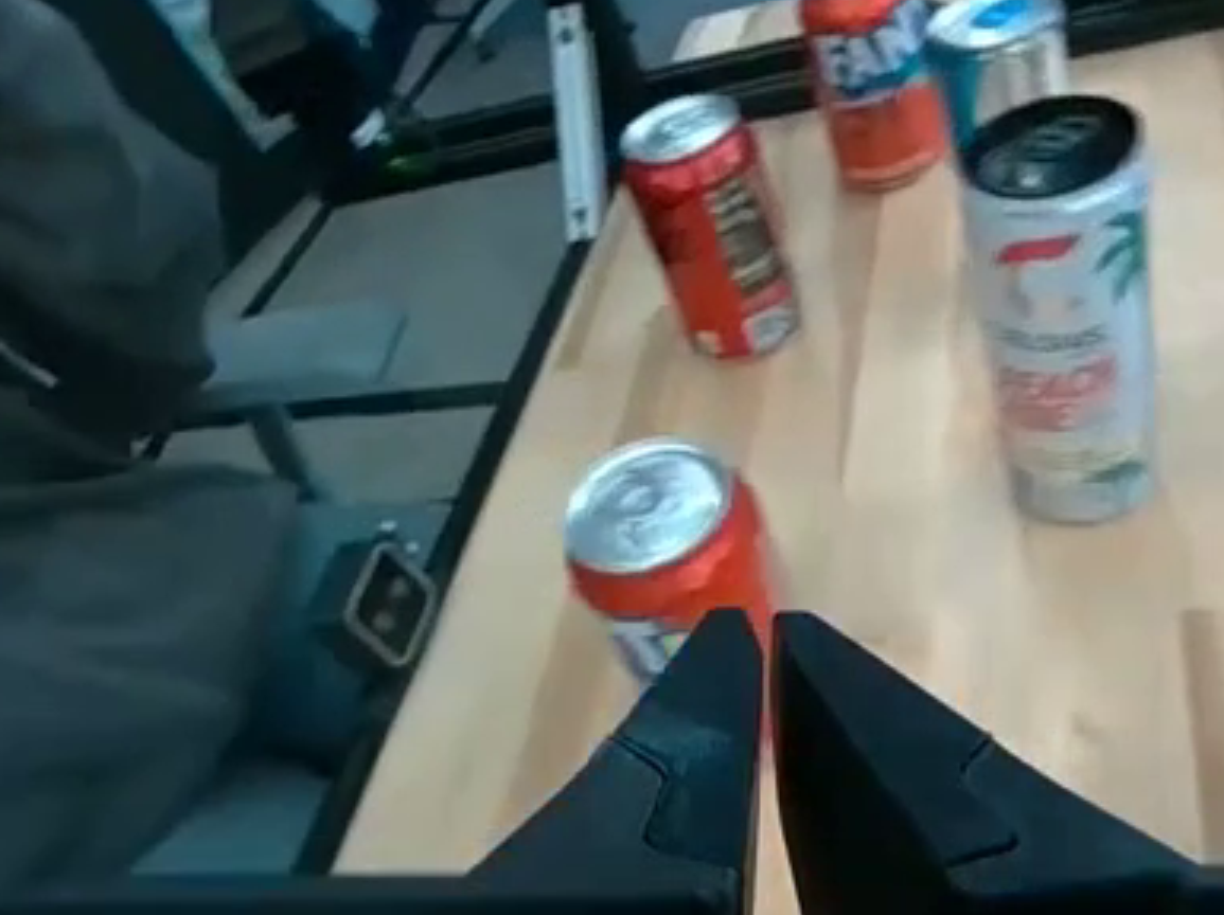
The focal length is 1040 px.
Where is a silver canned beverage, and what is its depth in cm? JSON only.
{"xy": [1053, 189], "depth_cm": 30.7}
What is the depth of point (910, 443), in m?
0.468
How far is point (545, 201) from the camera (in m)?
0.753
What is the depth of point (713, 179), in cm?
47.2
